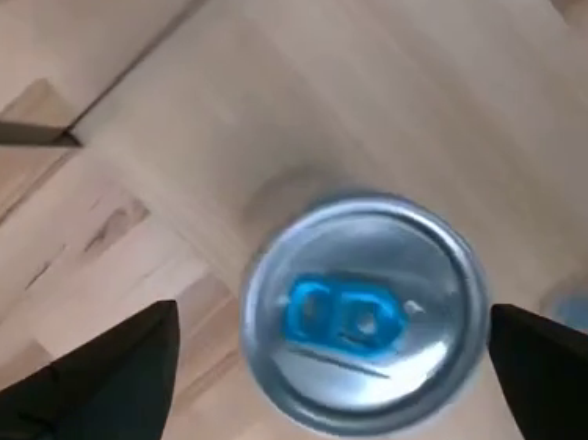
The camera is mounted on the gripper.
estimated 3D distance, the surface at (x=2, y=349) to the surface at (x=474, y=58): 28.7 cm.
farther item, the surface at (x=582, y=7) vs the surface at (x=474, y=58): The surface at (x=582, y=7).
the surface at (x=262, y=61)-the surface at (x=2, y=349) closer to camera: The surface at (x=262, y=61).
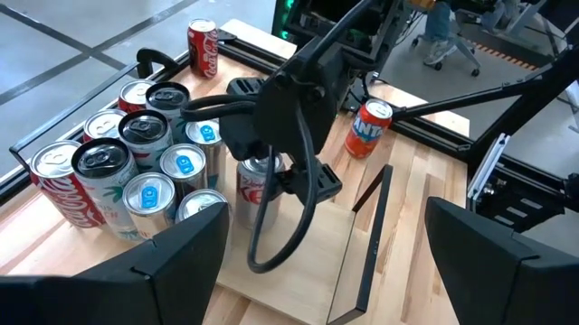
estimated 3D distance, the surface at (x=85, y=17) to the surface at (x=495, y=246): 298.6 cm.
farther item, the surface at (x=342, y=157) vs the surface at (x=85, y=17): The surface at (x=85, y=17).
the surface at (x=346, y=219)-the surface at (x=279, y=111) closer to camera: The surface at (x=279, y=111).
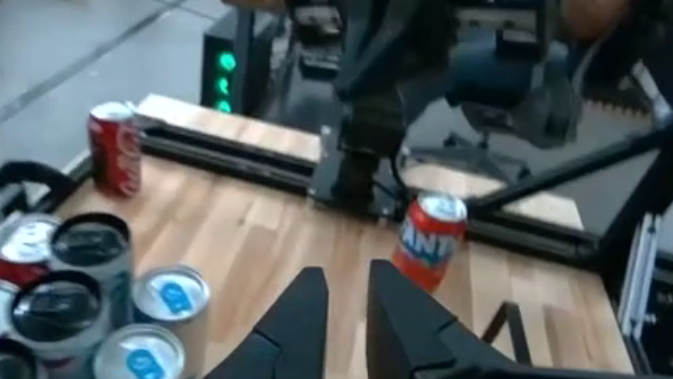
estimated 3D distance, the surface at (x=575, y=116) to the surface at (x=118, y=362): 186.7 cm.
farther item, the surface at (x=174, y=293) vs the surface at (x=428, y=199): The surface at (x=428, y=199).
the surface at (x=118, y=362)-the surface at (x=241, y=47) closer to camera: The surface at (x=118, y=362).
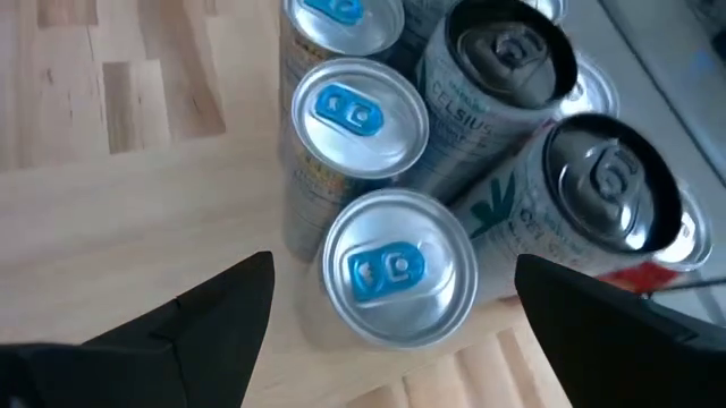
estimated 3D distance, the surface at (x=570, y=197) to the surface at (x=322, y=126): 8.8 cm.
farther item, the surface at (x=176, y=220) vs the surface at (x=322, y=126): The surface at (x=176, y=220).
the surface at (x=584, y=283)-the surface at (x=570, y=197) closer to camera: The surface at (x=584, y=283).
